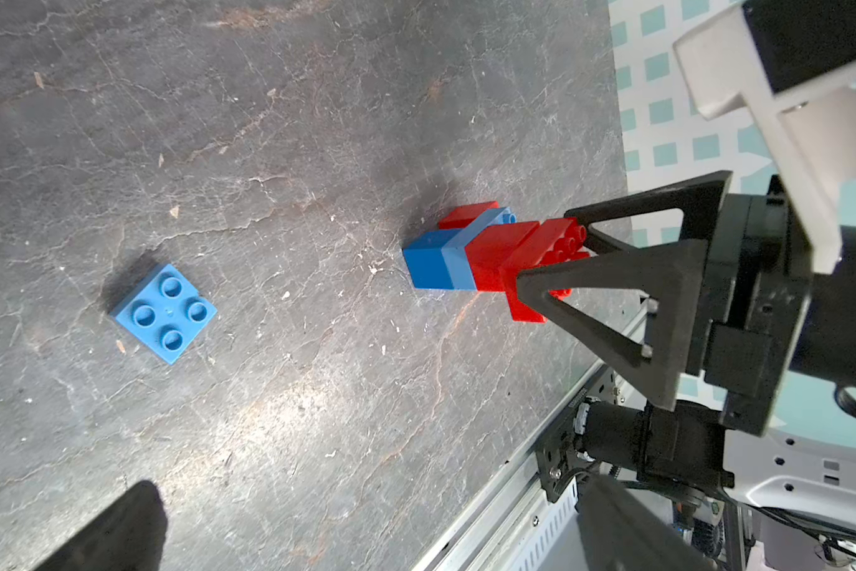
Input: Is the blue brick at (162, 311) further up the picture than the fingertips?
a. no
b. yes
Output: b
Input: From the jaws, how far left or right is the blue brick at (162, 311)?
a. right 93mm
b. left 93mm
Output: b
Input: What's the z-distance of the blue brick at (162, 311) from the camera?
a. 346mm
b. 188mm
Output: b
